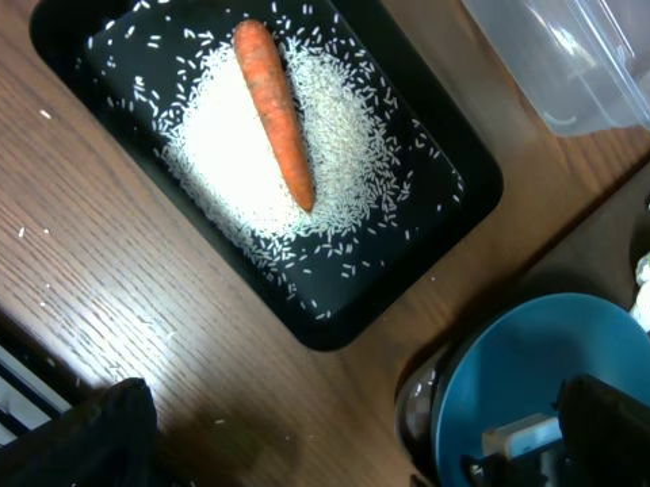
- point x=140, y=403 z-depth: 92 mm
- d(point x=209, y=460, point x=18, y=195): 219 mm
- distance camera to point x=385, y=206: 329 mm
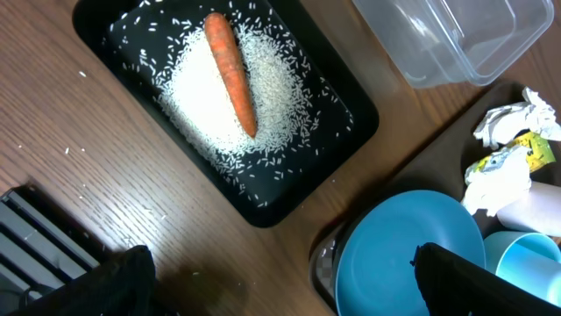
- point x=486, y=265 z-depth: 373 mm
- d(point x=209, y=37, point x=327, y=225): 247 mm
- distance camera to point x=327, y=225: 348 mm
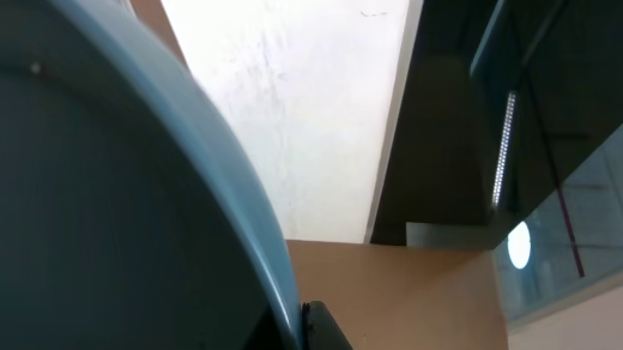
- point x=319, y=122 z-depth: 768 mm
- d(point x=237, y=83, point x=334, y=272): 742 mm
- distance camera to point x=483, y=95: 767 mm
